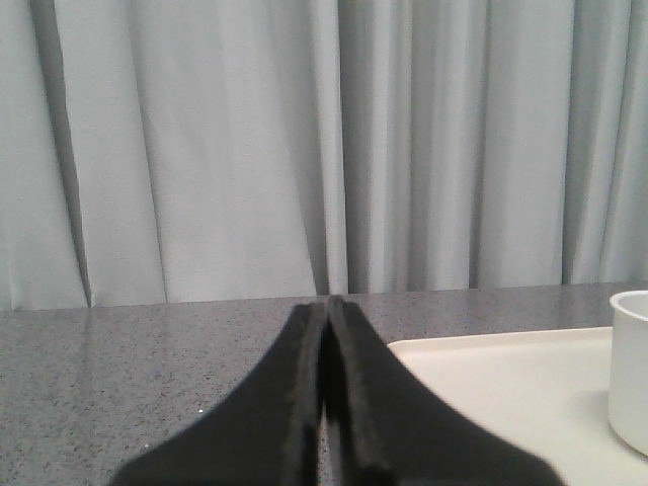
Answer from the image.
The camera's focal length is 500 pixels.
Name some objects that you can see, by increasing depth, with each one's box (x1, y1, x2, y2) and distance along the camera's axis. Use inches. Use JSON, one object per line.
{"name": "white cup", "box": [609, 291, 648, 456], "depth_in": 11.8}
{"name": "white tray", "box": [390, 327, 648, 486], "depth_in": 15.0}
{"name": "gray curtain", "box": [0, 0, 648, 309], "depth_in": 23.9}

